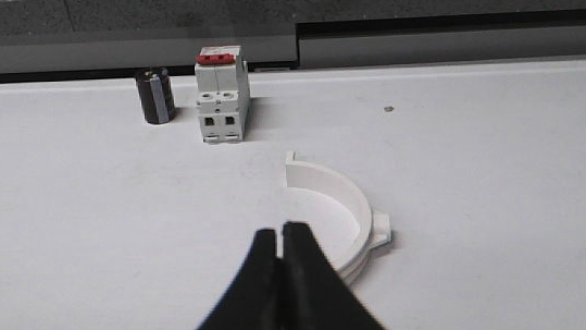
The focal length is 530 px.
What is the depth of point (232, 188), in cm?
41.1
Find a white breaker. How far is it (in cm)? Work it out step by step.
Position in the image: (221, 68)
Opposite edges: (220, 47), (225, 141)
Span in the image = sqrt((225 - 220)^2 + (141 - 47)^2) = 94 px
Actual span: about 8.1 cm
Distance = focal length * actual span / span in the image = 530 * 8.1 / 94 = 45.7 cm
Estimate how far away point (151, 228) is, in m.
0.380
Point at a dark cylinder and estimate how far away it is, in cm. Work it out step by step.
Position in the image: (151, 80)
Opposite edges: (150, 69), (161, 123)
Span in the image = sqrt((161 - 150)^2 + (123 - 69)^2) = 55 px
Actual span: about 5.1 cm
Distance = focal length * actual span / span in the image = 530 * 5.1 / 55 = 49.1 cm
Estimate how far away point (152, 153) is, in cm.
46.2
